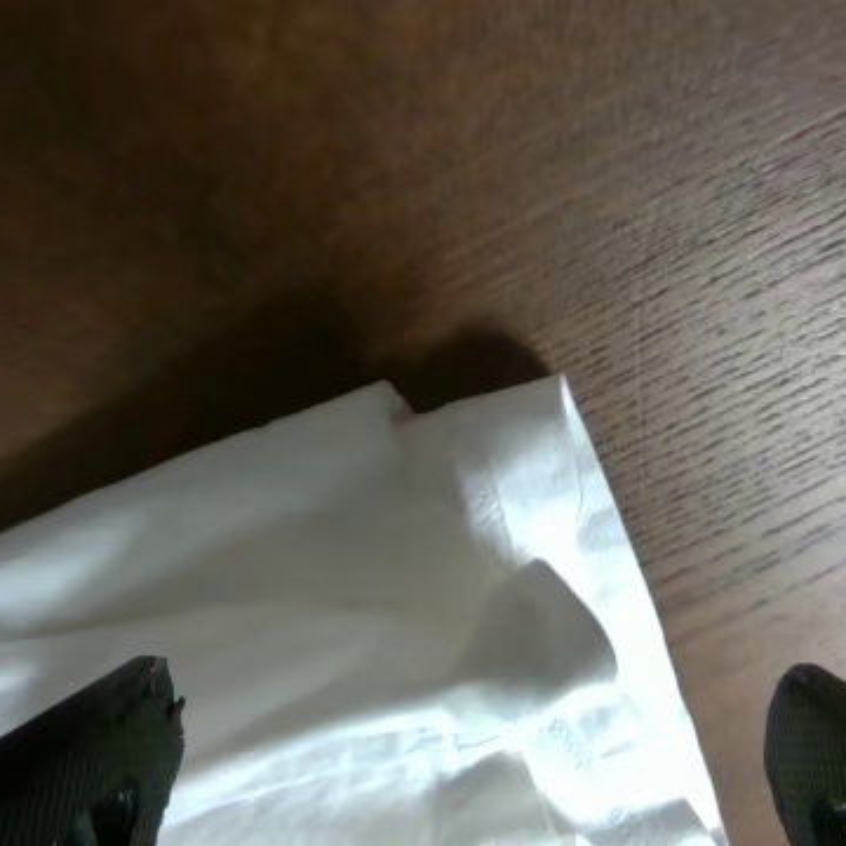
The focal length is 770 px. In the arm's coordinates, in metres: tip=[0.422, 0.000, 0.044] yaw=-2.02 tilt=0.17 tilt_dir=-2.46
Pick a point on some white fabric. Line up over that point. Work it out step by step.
White fabric: at (367, 565)
Going straight down, the gripper lands at: (434, 494)
Gap right in the picture ≈ -0.013 m
Gap up in the picture ≈ -0.015 m
Picture right, in the arm's axes = (cos(yaw), sin(yaw)) = (cos(-2.02), sin(-2.02)) = (-0.434, -0.901)
Picture up, in the arm's axes = (-sin(yaw), cos(yaw)) = (0.901, -0.434)
Move = gap right × picture right + gap up × picture up = -0.013 × (-0.434, -0.901) + (-0.015) × (0.901, -0.434) = (-0.008, 0.018) m
Goal = tip + move = (0.422, 0.000) + (-0.008, 0.018) = (0.414, 0.018) m
Distance to move = √((-0.008)² + 0.018²) = 0.01970 m
Lined up before moving (within 0.02 m)? 0.01970 < 0.02, so yes
